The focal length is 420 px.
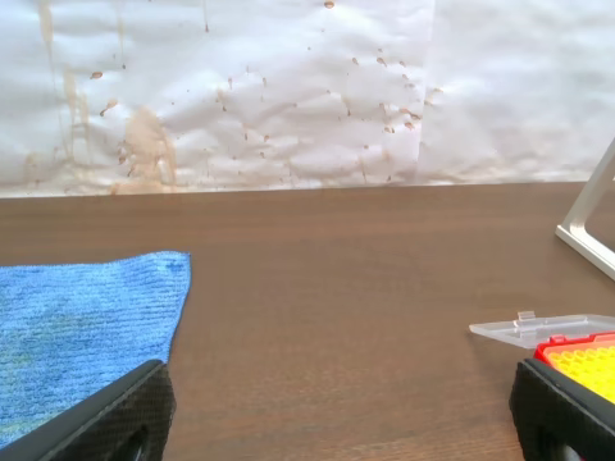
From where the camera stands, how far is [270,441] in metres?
0.270

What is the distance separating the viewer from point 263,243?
0.486 metres

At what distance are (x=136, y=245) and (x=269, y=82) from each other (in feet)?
0.875

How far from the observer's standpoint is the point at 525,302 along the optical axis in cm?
39.6

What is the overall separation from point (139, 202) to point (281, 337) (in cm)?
32.3

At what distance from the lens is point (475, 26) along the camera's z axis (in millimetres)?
556

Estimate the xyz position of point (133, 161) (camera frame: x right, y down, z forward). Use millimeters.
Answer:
(-234, -93, 575)

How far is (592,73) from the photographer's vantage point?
60.7cm

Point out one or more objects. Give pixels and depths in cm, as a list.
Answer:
- stained white wall [253, 90]: 55.5 cm
- cloth [48, 338]: 34.4 cm

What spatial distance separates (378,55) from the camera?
55.6 cm

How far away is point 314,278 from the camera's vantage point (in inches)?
16.86

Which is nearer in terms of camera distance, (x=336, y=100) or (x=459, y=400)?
(x=459, y=400)

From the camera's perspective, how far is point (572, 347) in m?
0.266

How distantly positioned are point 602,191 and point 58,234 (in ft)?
2.054

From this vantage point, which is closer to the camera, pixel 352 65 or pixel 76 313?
pixel 76 313

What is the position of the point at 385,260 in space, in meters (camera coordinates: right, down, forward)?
(0.086, 0.033, 0.457)

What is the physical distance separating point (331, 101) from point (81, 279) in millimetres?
375

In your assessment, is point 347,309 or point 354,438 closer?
point 354,438
